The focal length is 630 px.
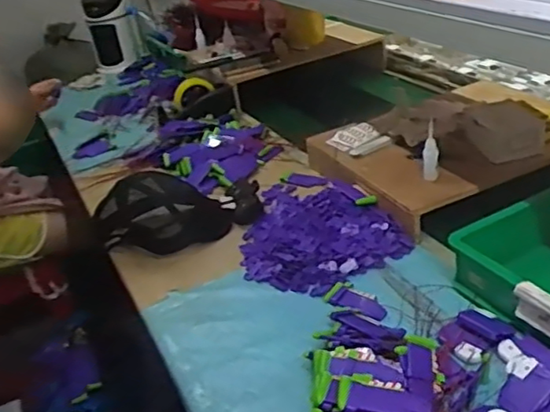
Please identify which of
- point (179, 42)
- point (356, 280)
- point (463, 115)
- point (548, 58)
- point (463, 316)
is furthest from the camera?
point (179, 42)

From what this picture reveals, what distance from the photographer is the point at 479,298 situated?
2.717 feet

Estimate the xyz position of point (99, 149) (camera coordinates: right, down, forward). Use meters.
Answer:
(-0.463, -0.148, 1.657)

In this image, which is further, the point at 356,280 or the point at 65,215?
the point at 65,215

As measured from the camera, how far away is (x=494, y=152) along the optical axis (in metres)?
1.01

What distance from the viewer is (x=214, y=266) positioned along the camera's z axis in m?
1.02

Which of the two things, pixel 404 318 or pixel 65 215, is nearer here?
pixel 404 318

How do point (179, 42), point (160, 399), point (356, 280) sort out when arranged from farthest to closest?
point (179, 42) > point (160, 399) > point (356, 280)

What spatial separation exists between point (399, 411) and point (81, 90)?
173.6 cm

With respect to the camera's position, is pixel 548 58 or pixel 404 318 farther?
pixel 548 58

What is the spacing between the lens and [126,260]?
3.549 ft

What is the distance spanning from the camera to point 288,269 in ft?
3.10

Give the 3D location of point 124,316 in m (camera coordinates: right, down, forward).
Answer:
(-0.356, 0.262, 1.488)

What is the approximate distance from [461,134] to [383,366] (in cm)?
52.9

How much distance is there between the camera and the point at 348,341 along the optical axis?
2.480 ft

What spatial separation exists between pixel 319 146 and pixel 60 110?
104.1cm

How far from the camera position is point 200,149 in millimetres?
1362

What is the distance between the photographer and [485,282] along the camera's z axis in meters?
0.82

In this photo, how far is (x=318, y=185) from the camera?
3.752 feet

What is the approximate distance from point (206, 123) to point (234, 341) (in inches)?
27.28

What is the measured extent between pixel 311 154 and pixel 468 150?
0.30 metres

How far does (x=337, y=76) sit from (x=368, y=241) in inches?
30.69

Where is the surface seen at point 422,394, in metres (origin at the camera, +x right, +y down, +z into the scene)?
(0.154, 0.198, 0.658)
